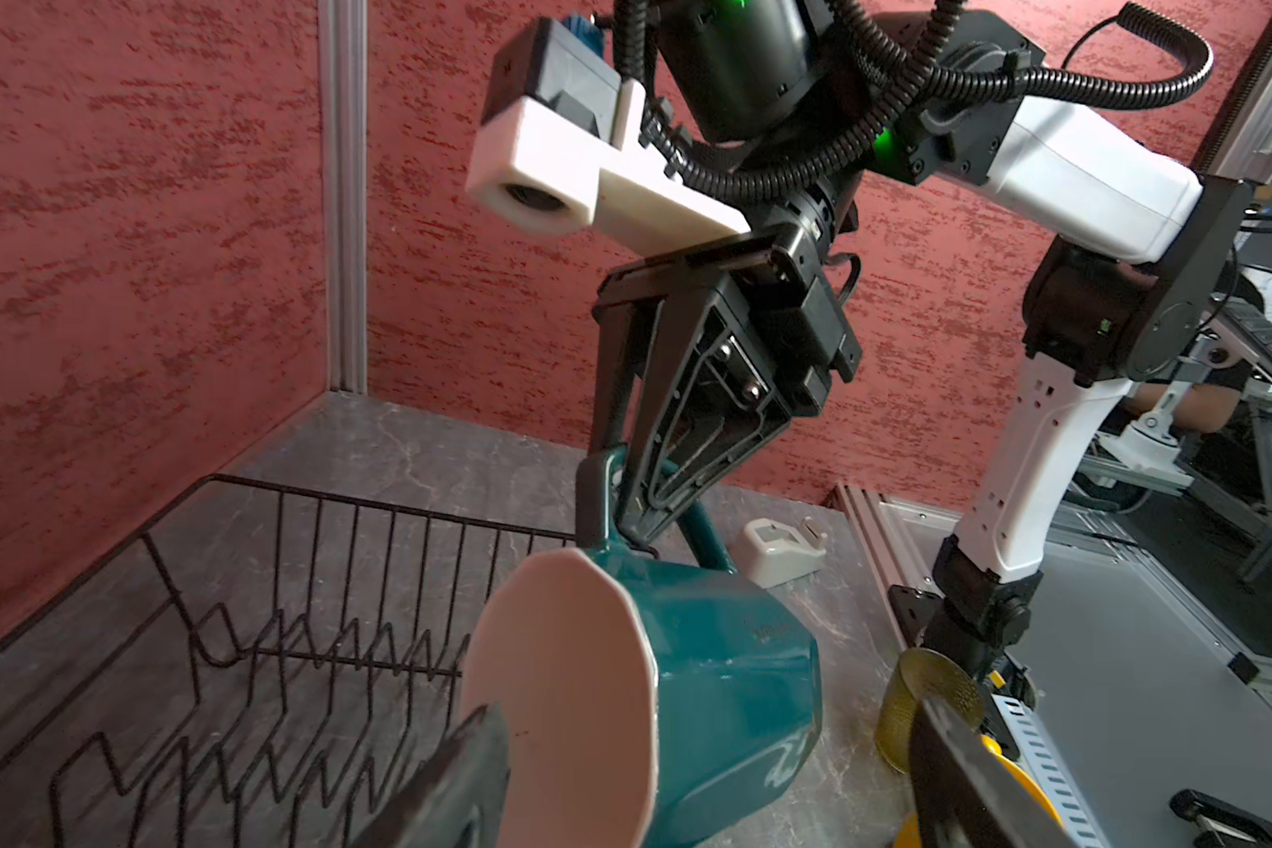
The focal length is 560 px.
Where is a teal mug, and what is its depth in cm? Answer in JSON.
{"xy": [645, 665], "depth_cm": 13.0}
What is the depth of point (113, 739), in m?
0.345
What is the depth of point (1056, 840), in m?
0.065
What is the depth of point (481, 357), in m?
0.777
